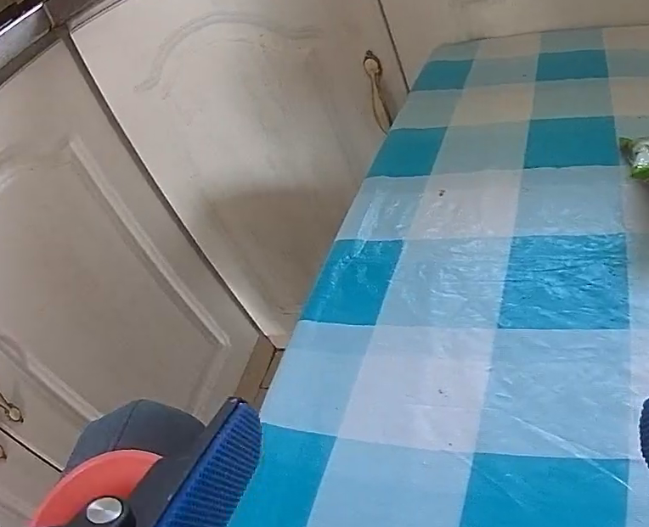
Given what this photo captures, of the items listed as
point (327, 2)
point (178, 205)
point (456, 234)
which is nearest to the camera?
point (456, 234)

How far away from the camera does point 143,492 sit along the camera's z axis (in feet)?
0.273

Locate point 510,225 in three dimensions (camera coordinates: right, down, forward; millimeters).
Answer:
(92, -19, 247)

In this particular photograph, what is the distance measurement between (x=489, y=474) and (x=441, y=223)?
142mm

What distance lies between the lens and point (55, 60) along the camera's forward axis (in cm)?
58.4

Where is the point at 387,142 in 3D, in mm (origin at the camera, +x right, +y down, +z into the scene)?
(42, -83, 349)

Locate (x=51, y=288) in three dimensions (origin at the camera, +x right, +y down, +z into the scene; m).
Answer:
(-0.350, 0.031, 0.595)

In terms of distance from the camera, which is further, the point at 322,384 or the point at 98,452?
the point at 98,452

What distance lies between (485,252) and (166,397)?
0.647 meters

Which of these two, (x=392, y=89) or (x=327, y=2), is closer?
(x=327, y=2)

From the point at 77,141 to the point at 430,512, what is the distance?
2.111 feet

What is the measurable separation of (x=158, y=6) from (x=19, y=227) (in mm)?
300

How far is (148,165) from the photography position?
28.64 inches

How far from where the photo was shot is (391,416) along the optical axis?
0.648 ft

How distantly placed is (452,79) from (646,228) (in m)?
0.229

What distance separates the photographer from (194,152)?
67.6 centimetres

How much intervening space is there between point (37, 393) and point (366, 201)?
50.2 cm

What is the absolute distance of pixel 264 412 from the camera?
22.4cm

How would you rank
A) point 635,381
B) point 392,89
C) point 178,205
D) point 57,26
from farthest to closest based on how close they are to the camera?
point 178,205 > point 57,26 > point 392,89 > point 635,381

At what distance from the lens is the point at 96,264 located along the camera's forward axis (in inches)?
26.04

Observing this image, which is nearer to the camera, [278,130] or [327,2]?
[327,2]

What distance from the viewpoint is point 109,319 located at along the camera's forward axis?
2.215ft

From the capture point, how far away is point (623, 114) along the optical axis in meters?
0.278
